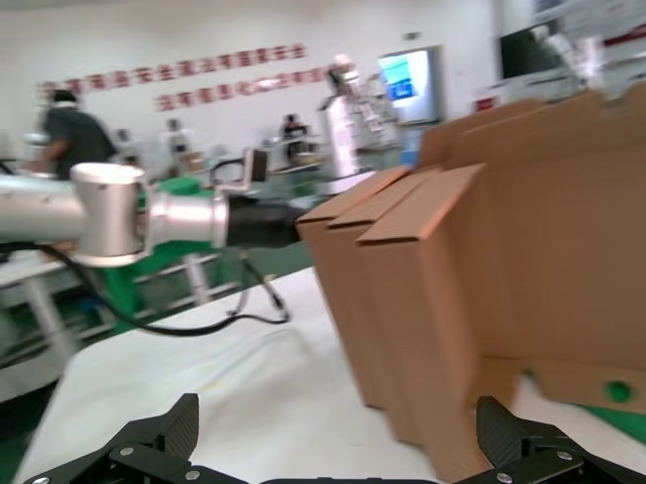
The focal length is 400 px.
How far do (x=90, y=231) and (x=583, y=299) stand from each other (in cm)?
51.8

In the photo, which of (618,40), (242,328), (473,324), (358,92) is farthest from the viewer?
(618,40)

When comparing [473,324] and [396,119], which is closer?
[473,324]

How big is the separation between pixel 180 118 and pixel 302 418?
4334 millimetres

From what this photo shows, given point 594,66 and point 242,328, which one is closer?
point 242,328

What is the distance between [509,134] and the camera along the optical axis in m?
0.369

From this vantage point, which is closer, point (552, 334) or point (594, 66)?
point (552, 334)

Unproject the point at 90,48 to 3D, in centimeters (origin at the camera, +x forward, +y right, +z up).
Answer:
(383.8, -230.5, 191.6)

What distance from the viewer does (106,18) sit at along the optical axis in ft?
12.567

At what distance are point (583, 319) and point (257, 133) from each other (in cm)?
442.0

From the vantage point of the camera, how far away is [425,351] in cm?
29.7

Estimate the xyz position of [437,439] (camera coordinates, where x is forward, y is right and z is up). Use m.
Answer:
(0.325, 0.093, -0.162)

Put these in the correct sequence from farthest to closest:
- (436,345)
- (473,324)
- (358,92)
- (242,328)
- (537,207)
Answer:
(358,92)
(242,328)
(473,324)
(537,207)
(436,345)

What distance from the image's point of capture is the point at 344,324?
0.409m

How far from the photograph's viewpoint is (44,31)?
3700mm

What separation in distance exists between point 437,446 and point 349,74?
9.587 feet

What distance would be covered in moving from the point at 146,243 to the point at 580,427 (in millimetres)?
499

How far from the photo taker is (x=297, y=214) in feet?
1.648

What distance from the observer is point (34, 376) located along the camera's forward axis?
5.150 ft

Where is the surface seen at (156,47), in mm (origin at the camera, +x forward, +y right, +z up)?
(4016, -1724, 2011)

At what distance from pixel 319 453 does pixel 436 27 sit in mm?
5420

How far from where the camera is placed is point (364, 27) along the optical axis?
457.0 centimetres

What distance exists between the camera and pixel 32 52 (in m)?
3.703
